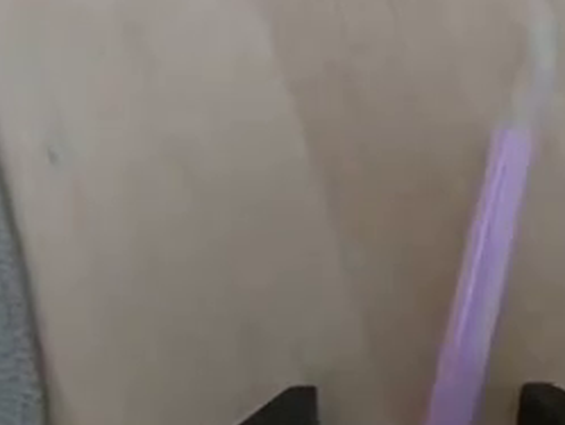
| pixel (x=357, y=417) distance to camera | 11.0 cm |
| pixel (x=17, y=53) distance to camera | 11.2 cm |
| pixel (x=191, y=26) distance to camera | 11.0 cm |
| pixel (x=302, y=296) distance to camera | 11.0 cm |
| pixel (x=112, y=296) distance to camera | 11.2 cm |
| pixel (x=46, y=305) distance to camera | 11.3 cm |
